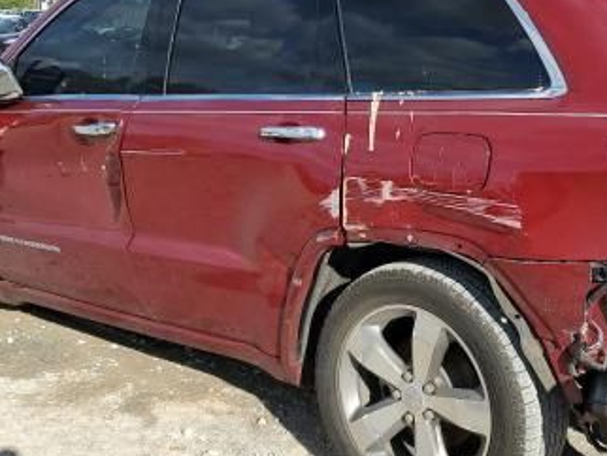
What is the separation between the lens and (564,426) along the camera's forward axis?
3.11 m

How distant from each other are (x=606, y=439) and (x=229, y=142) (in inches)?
65.3

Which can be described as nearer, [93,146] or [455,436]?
[455,436]

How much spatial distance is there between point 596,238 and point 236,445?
1.82 metres

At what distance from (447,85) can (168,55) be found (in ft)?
4.45

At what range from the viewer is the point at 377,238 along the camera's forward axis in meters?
3.25

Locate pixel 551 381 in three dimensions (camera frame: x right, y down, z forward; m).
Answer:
(0.73, 0.45, 2.98)

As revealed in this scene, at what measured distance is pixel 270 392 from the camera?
14.7 feet

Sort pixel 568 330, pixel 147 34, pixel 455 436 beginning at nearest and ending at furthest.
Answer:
pixel 568 330 → pixel 455 436 → pixel 147 34

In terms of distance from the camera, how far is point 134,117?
4.10 m

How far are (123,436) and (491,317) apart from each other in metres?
1.74

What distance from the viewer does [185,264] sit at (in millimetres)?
3962

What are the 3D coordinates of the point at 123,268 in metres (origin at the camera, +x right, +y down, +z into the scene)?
(-0.73, 0.16, 4.27)

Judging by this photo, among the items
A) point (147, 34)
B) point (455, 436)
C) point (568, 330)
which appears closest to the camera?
point (568, 330)

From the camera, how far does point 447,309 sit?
3.12m

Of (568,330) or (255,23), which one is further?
(255,23)

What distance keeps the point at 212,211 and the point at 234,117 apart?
1.20ft

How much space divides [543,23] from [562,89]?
0.70 ft

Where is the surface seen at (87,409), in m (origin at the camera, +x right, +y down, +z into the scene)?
(-0.89, 0.75, 4.35)

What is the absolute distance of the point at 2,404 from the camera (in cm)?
441

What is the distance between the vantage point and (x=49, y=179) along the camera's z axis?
4587 mm

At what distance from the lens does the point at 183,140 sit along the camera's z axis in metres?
3.87

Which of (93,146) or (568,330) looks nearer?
(568,330)
